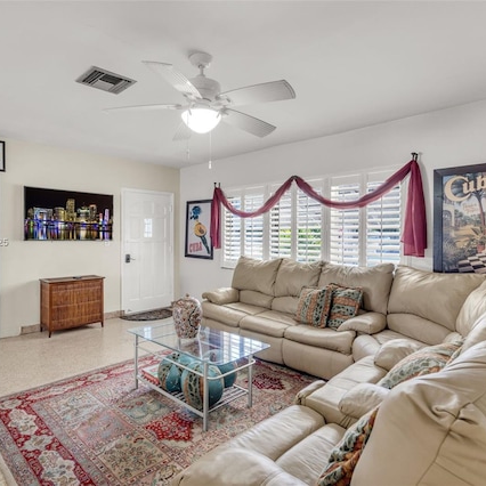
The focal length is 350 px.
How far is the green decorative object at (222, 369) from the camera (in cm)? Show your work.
Endpoints: (214, 352), (231, 386)
Real span: about 32.2 cm
Span in pixels = sqrt((231 - 214)^2 + (386 - 352)^2) = 38 px
Distance = focal length * real span / span in pixels = 350 * 32.2 / 38 = 296.6 cm
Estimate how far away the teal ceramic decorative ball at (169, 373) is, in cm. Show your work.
Endpoints: (171, 353), (171, 393)
Real span: about 32.2 cm
Span in pixels = 393 - 353 = 40 px
Distance = focal length * real span / span in pixels = 350 * 32.2 / 40 = 281.8 cm
